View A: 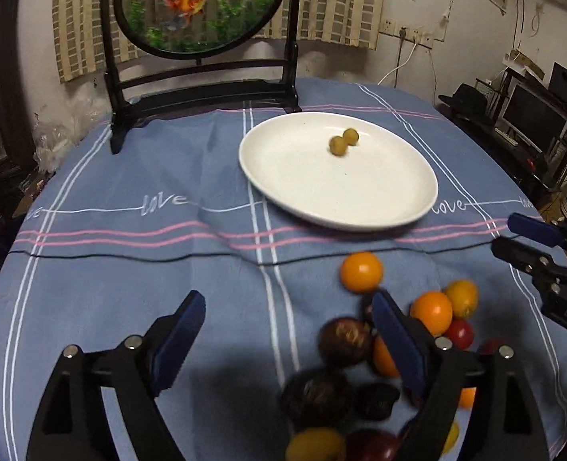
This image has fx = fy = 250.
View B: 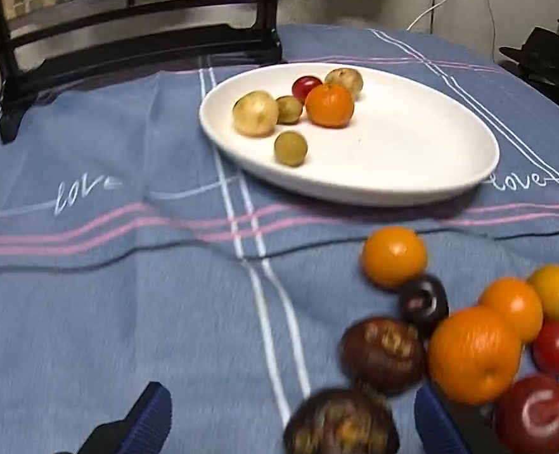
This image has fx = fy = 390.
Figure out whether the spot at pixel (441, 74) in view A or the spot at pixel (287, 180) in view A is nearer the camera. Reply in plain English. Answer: Of the spot at pixel (287, 180) in view A and the spot at pixel (441, 74) in view A, nearest the camera position is the spot at pixel (287, 180) in view A.
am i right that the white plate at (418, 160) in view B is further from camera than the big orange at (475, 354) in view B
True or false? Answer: true
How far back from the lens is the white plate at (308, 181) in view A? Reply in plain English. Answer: The white plate at (308, 181) in view A sits 28.8 cm from the camera.
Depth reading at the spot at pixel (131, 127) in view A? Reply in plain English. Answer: In camera coordinates, the spot at pixel (131, 127) in view A has a depth of 39.2 cm.
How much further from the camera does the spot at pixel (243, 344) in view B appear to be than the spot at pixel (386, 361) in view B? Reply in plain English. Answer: The range offset of the spot at pixel (243, 344) in view B beyond the spot at pixel (386, 361) in view B is 2.4 cm.
